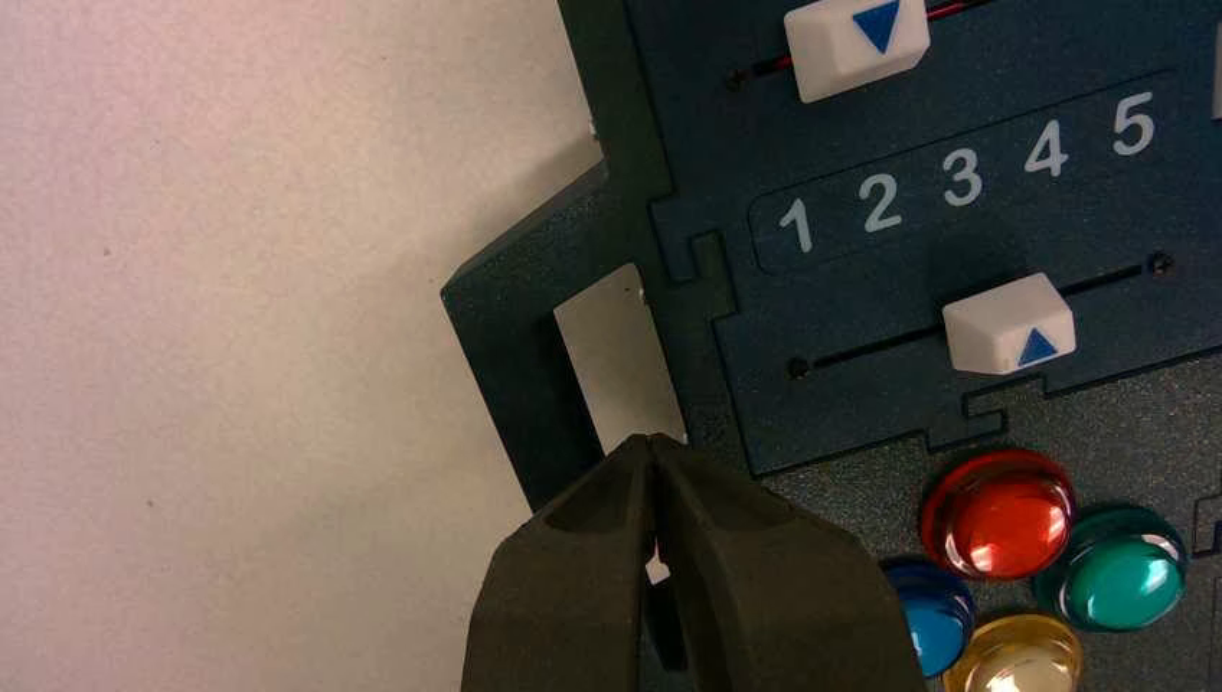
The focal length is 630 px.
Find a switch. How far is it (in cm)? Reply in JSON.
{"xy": [1012, 323], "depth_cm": 10.4}
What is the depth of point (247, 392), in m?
0.215
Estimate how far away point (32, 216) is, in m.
0.190
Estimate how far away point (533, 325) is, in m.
0.113
